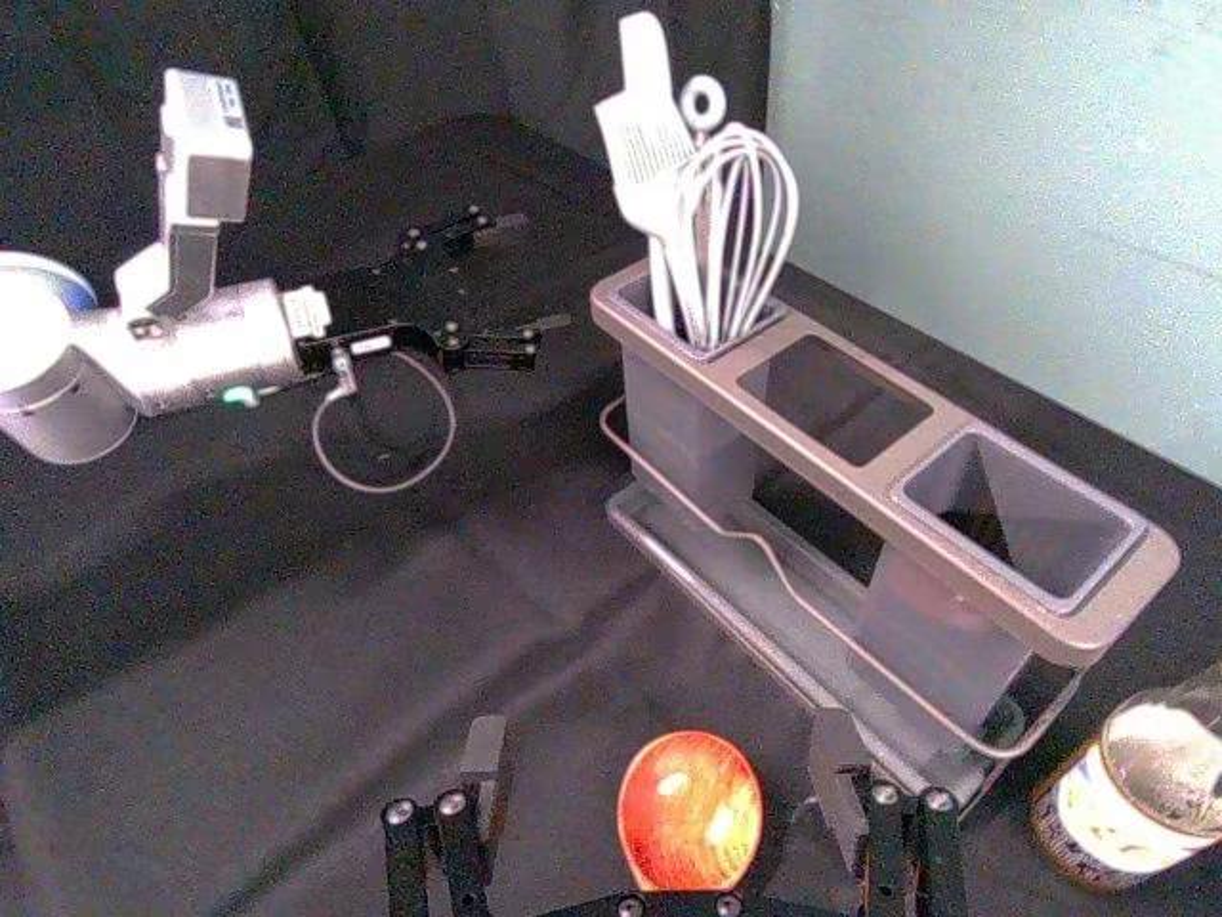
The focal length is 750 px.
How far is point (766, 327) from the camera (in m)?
0.311
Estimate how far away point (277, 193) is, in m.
0.749
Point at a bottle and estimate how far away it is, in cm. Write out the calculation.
Location: (1131, 807)
Endpoints: (1111, 714), (1183, 858)
Span in pixels = sqrt((1183 - 1111)^2 + (858 - 714)^2) = 161 px
True span: about 5.3 cm
Depth = focal length * true span / span in pixels = 750 * 5.3 / 161 = 24.7 cm
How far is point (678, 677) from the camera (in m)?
0.385
